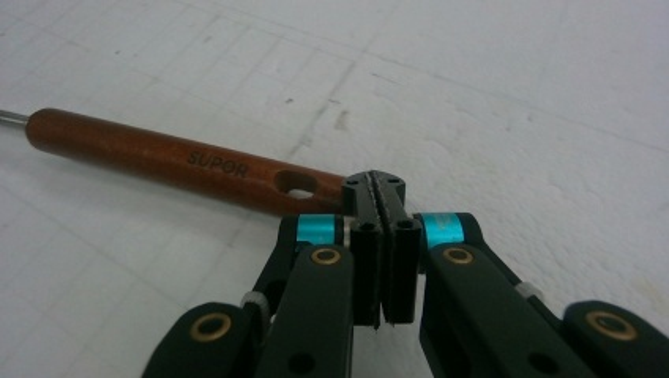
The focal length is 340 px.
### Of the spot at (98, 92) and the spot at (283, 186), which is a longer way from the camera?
spot at (98, 92)

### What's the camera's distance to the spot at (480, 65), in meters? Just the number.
0.150

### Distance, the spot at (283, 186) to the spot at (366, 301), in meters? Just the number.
0.042

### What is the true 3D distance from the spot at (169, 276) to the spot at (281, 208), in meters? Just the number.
0.048

